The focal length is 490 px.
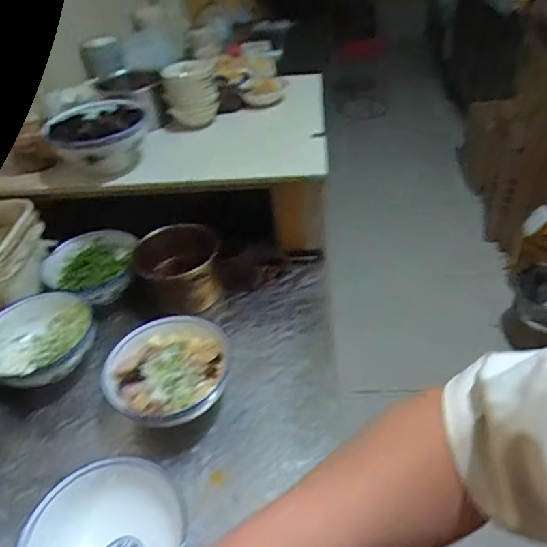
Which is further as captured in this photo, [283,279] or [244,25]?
[244,25]

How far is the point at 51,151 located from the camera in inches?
36.16

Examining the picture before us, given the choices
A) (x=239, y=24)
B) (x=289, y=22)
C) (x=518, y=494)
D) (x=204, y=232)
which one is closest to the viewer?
(x=518, y=494)

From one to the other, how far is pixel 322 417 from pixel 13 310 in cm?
58.6

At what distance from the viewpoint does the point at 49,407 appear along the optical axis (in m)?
0.862

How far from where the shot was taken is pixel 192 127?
113.0 centimetres

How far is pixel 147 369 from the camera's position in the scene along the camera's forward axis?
30.50 inches

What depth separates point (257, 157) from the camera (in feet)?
3.805

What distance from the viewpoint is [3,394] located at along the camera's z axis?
84.4 centimetres

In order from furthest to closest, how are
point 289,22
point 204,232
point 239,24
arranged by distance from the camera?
point 239,24 → point 289,22 → point 204,232

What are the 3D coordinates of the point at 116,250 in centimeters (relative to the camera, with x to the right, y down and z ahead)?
(-34.1, -5.0, 106.1)

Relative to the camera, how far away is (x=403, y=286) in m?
2.100

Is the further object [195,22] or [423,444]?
[195,22]

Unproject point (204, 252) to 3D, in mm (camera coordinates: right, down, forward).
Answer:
(-141, -44, 1001)

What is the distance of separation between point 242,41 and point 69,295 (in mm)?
1645

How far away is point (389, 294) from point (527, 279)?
1.906 ft

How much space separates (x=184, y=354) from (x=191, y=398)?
0.240 ft

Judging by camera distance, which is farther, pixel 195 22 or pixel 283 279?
pixel 195 22

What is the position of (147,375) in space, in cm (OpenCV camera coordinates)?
(-19.9, 16.2, 77.0)

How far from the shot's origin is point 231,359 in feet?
2.815

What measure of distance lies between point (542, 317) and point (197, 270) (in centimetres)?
118.7

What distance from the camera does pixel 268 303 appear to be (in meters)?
0.980

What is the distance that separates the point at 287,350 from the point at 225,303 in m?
0.175
